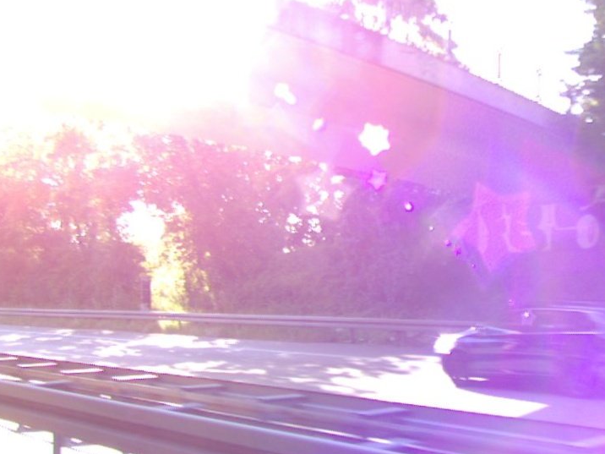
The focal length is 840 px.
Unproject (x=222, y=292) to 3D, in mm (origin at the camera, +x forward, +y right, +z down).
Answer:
(39751, -3457, 2926)

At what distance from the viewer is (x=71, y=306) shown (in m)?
47.1

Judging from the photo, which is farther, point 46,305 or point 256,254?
point 46,305

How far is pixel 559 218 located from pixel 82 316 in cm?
2160

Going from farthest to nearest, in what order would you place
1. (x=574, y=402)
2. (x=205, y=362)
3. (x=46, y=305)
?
(x=46, y=305)
(x=205, y=362)
(x=574, y=402)

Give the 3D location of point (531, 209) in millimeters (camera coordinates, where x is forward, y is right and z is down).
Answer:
(30485, 8434, -701)

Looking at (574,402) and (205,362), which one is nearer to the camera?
(574,402)

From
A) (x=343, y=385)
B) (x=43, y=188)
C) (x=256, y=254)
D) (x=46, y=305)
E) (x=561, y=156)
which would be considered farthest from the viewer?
(x=46, y=305)

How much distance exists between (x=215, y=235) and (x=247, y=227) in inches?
76.3

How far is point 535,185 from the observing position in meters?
26.1

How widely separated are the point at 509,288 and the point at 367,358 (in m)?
8.98

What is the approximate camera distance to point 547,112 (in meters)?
20.8

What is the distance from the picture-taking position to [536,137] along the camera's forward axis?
21.9m

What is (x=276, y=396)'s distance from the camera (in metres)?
14.2

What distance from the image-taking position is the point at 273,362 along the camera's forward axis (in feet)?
67.2

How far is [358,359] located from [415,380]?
4.90 metres

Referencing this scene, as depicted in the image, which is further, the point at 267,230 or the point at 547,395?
the point at 267,230

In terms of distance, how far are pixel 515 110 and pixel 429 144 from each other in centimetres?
220

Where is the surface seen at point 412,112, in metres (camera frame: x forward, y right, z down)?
(18.91, 2.46, -2.48)

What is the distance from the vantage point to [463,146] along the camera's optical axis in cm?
2134

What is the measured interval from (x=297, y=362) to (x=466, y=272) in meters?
12.1

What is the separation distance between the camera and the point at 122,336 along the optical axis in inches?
1327

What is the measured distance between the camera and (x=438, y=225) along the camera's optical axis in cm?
3495
